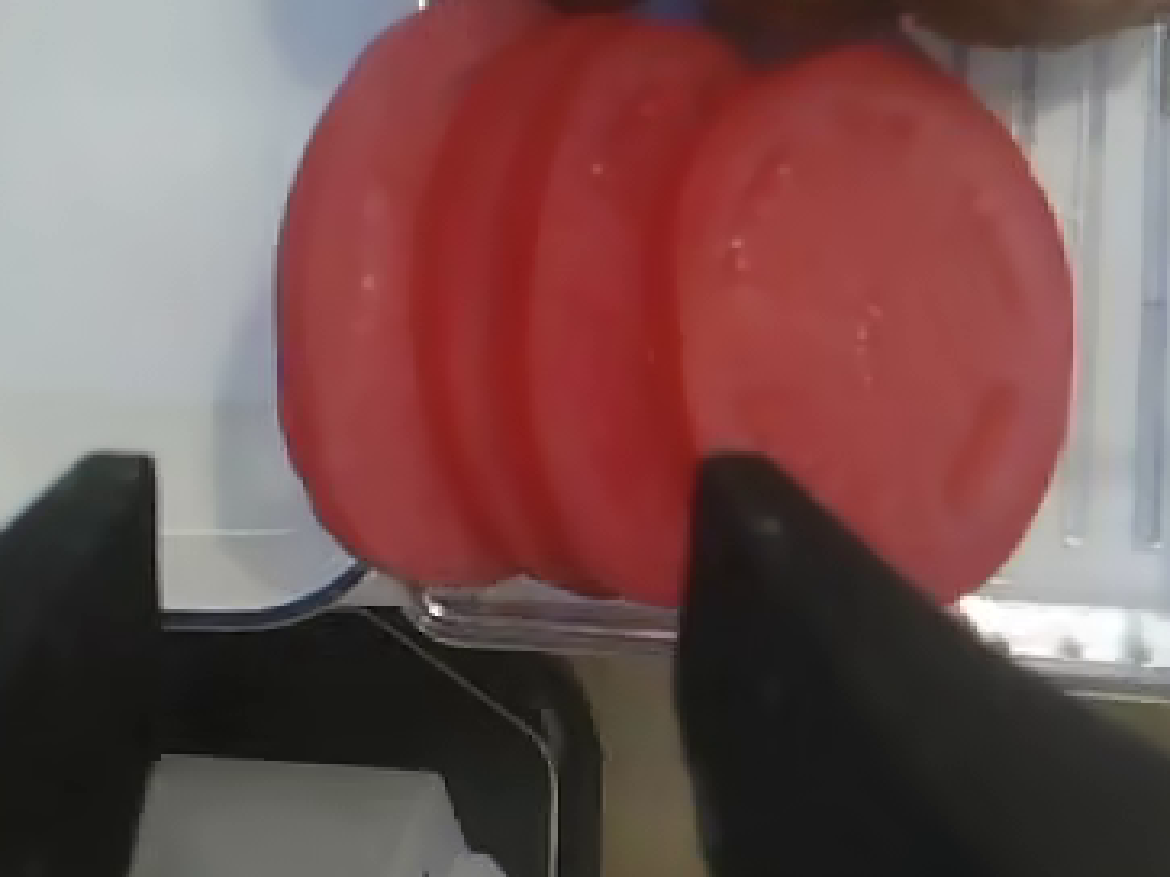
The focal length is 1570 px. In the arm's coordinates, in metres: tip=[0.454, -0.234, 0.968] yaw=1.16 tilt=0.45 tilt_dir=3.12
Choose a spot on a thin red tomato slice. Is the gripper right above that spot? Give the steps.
Thin red tomato slice: at (601, 385)
Going straight down, the gripper lands at: (534, 463)
Gap right in the image: about 0.009 m
Gap up in the image: about 0.010 m
Image right, in the arm's axes = (cos(yaw), sin(yaw)) = (cos(1.16), sin(1.16)) = (0.399, 0.917)
Image up, in the arm's axes = (-sin(yaw), cos(yaw)) = (-0.917, 0.399)
Move = gap right * image right + gap up * image up = 0.009 * (0.399, 0.917) + 0.010 * (-0.917, 0.399) = (-0.006, 0.012) m
Target = tip + move = (0.454, -0.234) + (-0.006, 0.012) = (0.448, -0.222) m
Length of the move = sqrt((-0.006)^2 + 0.012^2) = 0.013 m
Lined up (within 0.02 m)? 0.013 < 0.02, so yes
